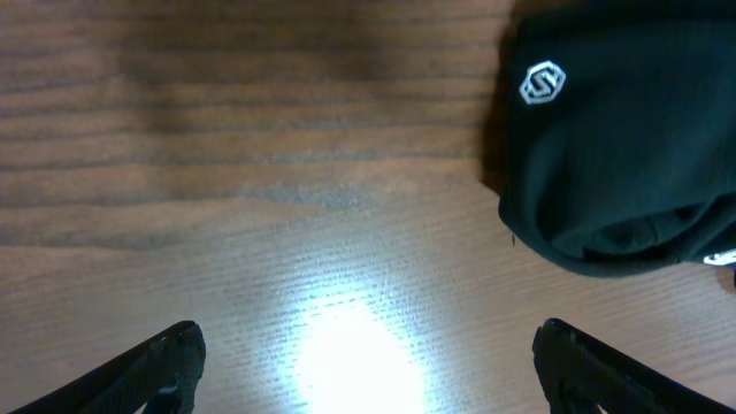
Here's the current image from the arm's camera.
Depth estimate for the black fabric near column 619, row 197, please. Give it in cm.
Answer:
15 cm.
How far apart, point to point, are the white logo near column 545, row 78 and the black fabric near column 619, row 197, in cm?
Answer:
6 cm.
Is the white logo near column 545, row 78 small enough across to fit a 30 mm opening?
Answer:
Yes.
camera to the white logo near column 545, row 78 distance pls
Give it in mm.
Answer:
163 mm.
